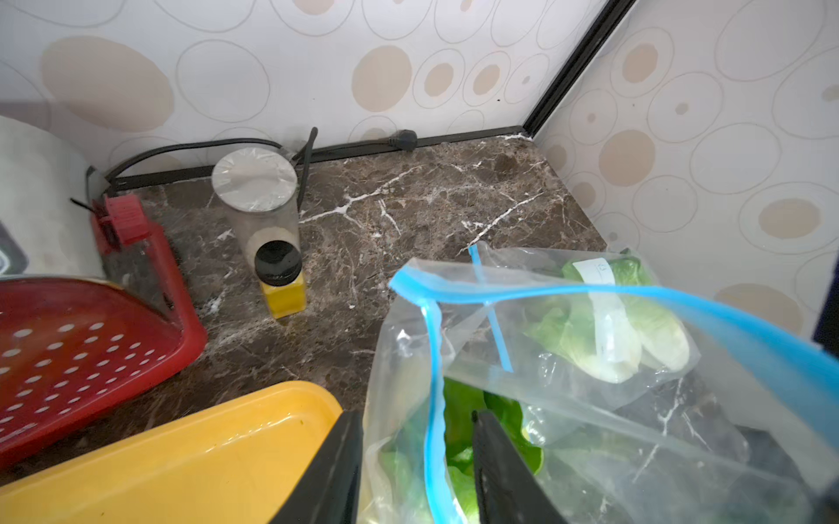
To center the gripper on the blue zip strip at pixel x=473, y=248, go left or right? right
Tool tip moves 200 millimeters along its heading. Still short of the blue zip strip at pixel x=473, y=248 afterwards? yes
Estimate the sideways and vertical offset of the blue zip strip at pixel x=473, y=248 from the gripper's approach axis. 92 millimeters to the right; 106 millimeters down
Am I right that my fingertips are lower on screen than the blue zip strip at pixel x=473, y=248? yes
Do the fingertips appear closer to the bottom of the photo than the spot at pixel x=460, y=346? yes
